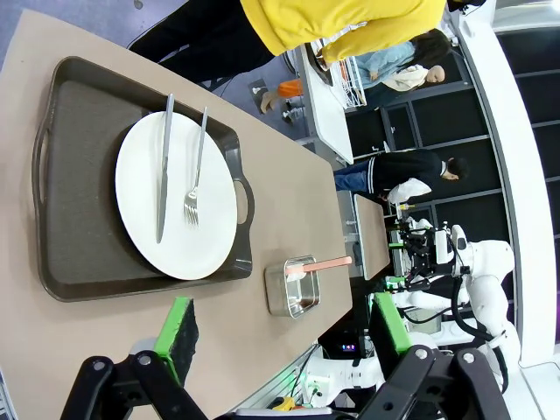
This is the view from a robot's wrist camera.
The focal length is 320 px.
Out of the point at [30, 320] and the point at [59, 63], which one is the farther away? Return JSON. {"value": "point at [59, 63]"}
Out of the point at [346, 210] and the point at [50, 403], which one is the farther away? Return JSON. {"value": "point at [346, 210]"}
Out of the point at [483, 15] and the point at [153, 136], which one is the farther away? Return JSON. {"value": "point at [483, 15]"}
